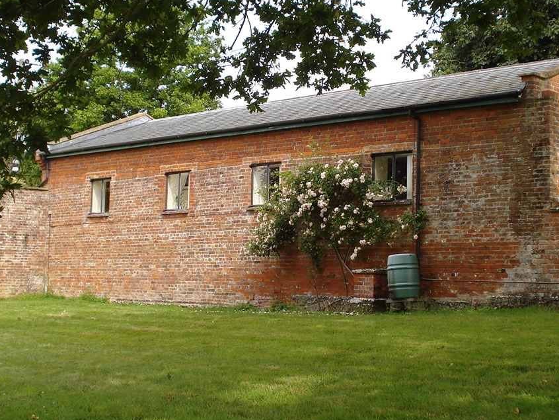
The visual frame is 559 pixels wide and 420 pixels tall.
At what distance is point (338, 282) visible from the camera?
17164 millimetres

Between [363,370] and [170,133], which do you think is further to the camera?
[170,133]

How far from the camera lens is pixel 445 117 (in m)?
15.9

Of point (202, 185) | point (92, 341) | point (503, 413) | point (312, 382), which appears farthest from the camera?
point (202, 185)

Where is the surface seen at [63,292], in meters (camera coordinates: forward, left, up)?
(23.52, 6.73, -2.54)

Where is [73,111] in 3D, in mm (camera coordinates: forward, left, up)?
(38879, 10666, 5109)

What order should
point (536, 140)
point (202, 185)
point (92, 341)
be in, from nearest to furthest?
1. point (92, 341)
2. point (536, 140)
3. point (202, 185)

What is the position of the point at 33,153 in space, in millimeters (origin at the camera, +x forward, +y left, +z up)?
(6756, 2210, 506)

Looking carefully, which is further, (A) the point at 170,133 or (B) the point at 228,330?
(A) the point at 170,133

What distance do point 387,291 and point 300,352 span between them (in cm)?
659

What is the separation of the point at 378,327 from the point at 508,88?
20.1 ft

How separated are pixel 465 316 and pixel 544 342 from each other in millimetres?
3877

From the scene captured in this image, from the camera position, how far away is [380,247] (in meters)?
16.6

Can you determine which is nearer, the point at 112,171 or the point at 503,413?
the point at 503,413

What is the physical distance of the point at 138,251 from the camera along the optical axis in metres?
21.6

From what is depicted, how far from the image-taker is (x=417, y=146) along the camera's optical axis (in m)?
16.2

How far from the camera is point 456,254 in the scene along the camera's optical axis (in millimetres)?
15470

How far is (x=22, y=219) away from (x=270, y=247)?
980 cm

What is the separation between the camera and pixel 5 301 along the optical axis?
2216 cm

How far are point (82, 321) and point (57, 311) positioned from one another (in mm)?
3405

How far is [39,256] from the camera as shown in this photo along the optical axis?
2402cm

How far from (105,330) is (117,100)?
2879 centimetres

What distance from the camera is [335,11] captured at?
884 centimetres
